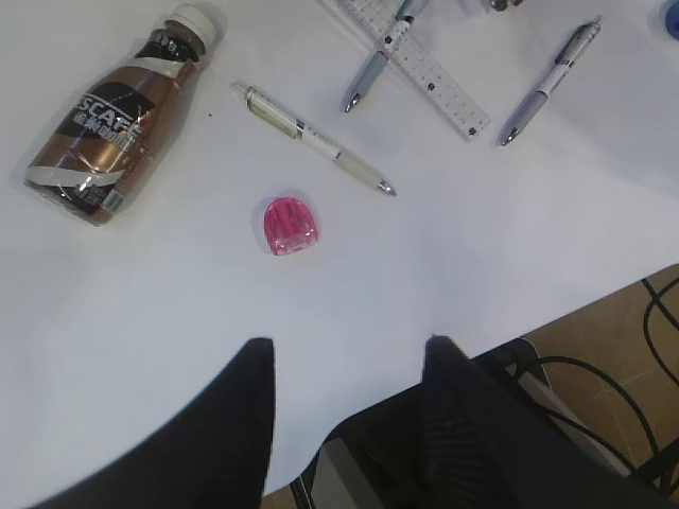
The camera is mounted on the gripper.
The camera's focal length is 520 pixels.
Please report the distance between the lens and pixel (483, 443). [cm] About 7.8 centimeters
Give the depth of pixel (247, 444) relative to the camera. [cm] About 9.3 centimeters
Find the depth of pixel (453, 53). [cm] About 43.5 centimeters
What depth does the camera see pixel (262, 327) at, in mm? About 390 millimeters
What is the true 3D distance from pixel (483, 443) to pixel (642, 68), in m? About 0.487 meters
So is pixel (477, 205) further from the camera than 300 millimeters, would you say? Yes
